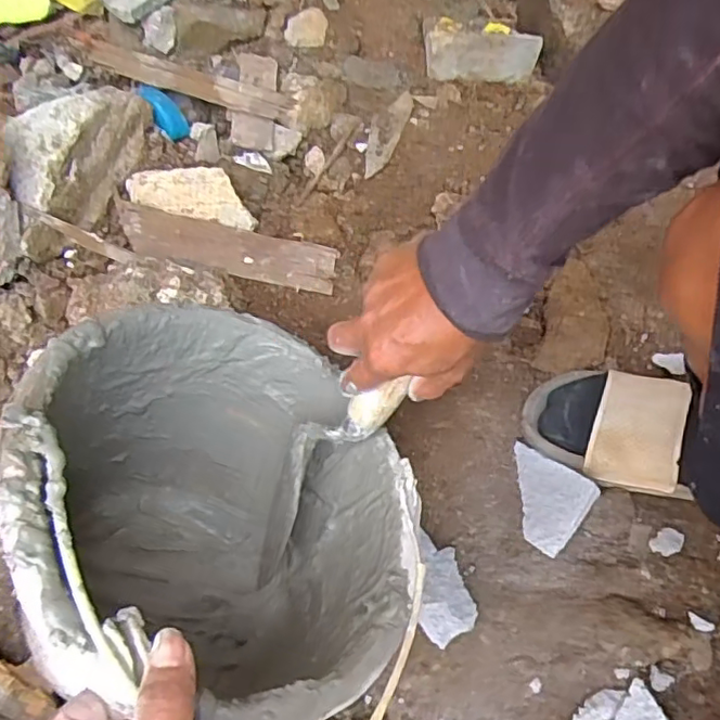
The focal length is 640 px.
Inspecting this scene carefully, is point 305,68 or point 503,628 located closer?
point 503,628

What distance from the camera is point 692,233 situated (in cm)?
26.3

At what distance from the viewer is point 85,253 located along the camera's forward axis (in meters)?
0.606

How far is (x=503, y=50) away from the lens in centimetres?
74.9

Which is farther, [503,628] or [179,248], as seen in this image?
[179,248]

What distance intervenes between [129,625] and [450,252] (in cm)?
24.4

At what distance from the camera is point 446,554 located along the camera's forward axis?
0.551m

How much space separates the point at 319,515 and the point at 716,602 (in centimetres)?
33.7

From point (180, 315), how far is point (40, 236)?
0.677 ft

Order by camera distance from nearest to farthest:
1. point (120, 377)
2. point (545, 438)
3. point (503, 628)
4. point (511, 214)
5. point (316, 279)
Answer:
1. point (511, 214)
2. point (120, 377)
3. point (503, 628)
4. point (545, 438)
5. point (316, 279)

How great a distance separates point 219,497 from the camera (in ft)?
1.857

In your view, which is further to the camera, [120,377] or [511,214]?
[120,377]

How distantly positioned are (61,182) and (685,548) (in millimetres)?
645

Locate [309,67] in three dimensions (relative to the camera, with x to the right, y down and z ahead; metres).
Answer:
(-0.058, -0.335, 0.729)

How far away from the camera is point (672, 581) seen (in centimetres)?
54.2

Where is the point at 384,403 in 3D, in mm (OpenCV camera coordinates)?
(17, 30, 432)

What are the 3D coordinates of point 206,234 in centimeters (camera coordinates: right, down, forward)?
(-15.0, -12.2, 62.3)

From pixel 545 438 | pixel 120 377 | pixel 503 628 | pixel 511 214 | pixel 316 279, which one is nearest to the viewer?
pixel 511 214

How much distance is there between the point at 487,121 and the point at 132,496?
54.9 centimetres

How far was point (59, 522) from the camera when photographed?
31.1 cm

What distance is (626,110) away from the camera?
10.91 inches

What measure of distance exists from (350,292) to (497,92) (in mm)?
324

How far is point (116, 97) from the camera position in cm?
61.5
